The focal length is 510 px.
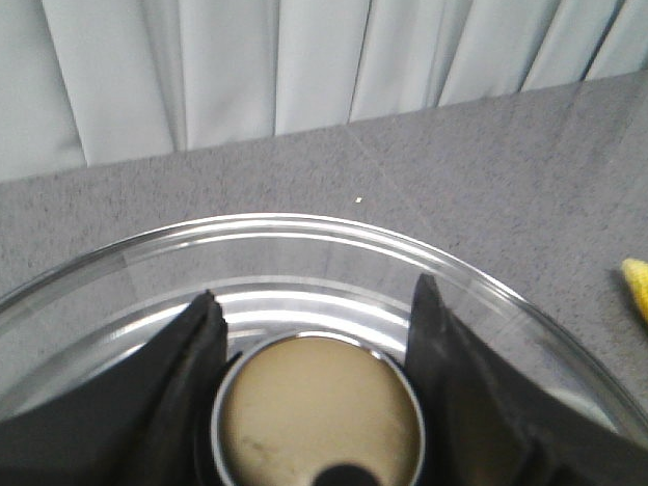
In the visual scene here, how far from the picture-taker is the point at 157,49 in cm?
43.6

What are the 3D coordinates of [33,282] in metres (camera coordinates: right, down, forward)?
(-0.091, 0.012, 0.163)

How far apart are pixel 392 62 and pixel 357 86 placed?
4.6cm

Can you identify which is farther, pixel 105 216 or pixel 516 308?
pixel 105 216

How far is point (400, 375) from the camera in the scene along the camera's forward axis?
0.350ft

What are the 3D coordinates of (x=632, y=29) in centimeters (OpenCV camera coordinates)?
(42.2, -29.1, 68.5)

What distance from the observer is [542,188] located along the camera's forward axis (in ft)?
1.750

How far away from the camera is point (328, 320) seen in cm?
21.0

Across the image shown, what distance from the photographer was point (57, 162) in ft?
1.547

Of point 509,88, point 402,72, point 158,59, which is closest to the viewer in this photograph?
point 158,59

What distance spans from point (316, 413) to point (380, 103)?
0.539m

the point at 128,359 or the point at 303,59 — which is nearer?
the point at 128,359

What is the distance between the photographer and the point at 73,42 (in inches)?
15.55

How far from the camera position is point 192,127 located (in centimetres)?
50.5

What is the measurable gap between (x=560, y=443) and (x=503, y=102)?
659 millimetres

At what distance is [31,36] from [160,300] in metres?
0.301

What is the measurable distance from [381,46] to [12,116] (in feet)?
1.159

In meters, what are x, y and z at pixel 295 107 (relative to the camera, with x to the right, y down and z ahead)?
(-0.031, -0.146, 0.543)

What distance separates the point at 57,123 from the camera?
444 millimetres

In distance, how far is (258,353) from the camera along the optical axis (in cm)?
10.7

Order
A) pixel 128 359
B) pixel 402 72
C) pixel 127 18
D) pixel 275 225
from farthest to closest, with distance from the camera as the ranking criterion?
pixel 402 72 > pixel 127 18 > pixel 275 225 > pixel 128 359

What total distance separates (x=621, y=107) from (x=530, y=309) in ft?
2.090

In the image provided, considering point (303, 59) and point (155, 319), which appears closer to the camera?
point (155, 319)
